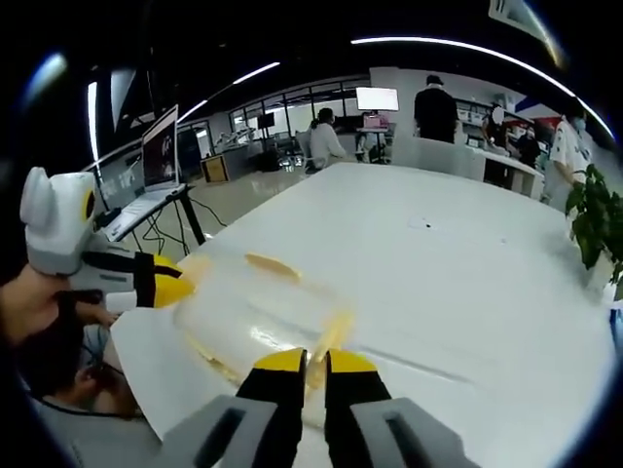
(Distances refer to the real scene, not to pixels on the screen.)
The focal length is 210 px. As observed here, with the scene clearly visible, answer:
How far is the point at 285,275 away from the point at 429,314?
0.762ft

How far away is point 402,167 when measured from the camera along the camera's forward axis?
32.93 inches

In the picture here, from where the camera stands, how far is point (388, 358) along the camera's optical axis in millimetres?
197

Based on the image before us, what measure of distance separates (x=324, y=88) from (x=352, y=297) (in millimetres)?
5180

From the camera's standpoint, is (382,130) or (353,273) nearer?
(353,273)

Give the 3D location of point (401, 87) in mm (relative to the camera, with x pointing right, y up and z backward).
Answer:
(1753, 3183, -2831)

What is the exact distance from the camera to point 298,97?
4.07 meters

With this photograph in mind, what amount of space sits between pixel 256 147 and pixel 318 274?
4705mm

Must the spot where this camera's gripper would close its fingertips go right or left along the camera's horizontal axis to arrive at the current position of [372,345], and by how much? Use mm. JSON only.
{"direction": "right", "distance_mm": 59}

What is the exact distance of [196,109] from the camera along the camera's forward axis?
3.86 meters

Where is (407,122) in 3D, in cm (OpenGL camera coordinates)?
(176.2, 234.8, -299.8)

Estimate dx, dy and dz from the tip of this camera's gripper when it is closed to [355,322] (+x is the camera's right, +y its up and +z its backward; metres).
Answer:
(0.044, -0.039, -0.119)

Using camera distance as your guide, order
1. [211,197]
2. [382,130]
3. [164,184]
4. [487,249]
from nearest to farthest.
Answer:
1. [487,249]
2. [164,184]
3. [382,130]
4. [211,197]

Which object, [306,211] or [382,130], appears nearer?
[306,211]

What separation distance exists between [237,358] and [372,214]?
0.41 meters

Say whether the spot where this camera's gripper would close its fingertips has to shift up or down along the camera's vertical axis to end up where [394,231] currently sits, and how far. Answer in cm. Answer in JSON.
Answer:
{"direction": "up", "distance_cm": 9.0}

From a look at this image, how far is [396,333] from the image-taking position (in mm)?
221

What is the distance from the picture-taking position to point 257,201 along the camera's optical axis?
257.3 cm

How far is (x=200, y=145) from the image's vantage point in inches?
176.13

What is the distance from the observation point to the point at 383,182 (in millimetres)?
656

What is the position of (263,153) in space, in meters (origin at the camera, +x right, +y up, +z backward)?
(-1.083, 2.074, -4.060)

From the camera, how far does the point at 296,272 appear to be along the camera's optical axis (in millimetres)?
343

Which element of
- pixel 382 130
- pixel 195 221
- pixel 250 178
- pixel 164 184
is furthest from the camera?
pixel 250 178

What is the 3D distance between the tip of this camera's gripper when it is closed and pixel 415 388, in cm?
13.8

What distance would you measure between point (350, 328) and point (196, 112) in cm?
629.0

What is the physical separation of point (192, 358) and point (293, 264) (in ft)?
0.76

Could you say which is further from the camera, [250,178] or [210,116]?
[210,116]
